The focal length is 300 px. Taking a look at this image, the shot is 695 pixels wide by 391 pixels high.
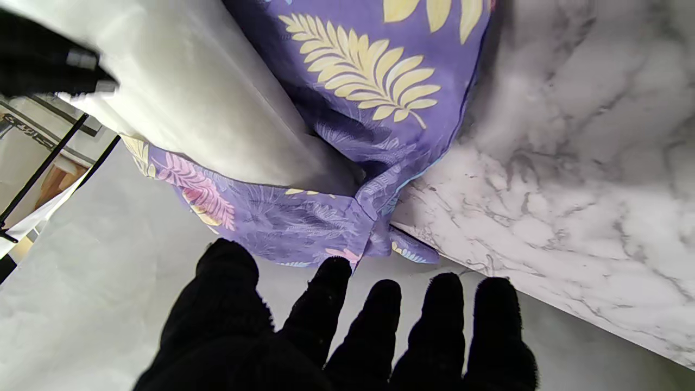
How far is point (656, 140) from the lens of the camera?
121mm

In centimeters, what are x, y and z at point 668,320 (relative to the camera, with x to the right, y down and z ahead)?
(28.1, 9.7, 24.8)

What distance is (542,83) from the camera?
0.414ft

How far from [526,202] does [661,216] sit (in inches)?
2.65

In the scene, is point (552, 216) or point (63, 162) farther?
point (63, 162)

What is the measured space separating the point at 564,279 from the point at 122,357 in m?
0.732

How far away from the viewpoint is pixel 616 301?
270mm

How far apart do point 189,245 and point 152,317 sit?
157 millimetres

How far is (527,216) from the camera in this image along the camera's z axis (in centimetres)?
22.4

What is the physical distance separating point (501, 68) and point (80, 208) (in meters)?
0.906

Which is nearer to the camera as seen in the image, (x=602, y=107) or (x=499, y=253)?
(x=602, y=107)

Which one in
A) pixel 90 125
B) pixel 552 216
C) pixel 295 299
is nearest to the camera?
pixel 552 216

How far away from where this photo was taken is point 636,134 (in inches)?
4.89

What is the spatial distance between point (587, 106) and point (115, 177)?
0.909m

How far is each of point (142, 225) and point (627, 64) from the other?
0.832 m

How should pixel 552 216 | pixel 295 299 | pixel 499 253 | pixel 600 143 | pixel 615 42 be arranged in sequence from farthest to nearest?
pixel 295 299
pixel 499 253
pixel 552 216
pixel 600 143
pixel 615 42

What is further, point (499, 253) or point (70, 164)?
point (70, 164)

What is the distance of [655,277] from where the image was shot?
20.7cm

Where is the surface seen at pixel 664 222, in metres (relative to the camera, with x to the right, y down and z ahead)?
(0.176, 0.008, 0.158)

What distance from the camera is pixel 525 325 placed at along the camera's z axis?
0.466m

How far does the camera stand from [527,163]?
174 millimetres

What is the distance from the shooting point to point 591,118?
0.129 m

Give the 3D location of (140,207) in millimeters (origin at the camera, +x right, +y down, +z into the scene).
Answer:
(-488, 1, 718)
